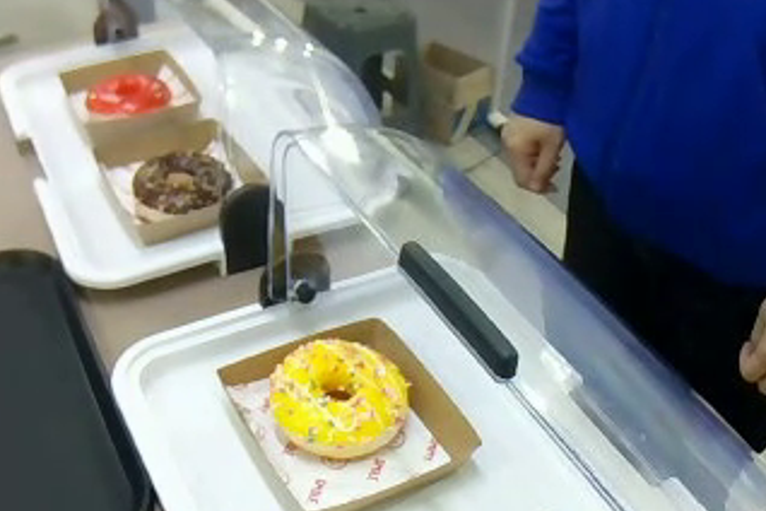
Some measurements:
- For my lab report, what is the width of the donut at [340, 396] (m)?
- 0.09 meters
